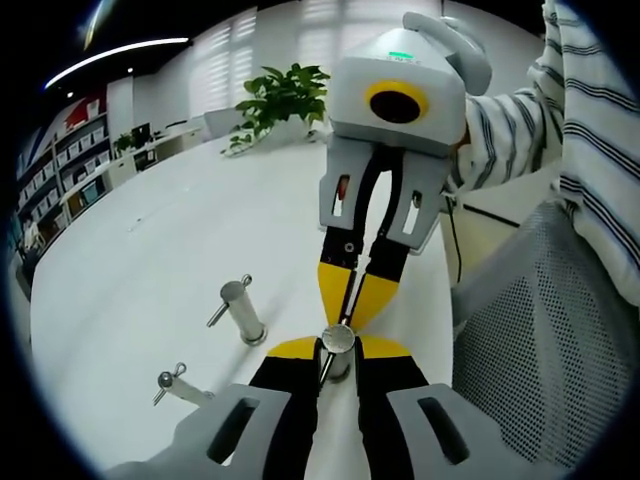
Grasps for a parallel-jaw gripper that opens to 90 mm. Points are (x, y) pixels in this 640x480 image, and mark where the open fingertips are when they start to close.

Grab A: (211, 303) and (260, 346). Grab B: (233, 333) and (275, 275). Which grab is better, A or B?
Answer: A

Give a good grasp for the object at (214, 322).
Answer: [[212, 357], [267, 285]]

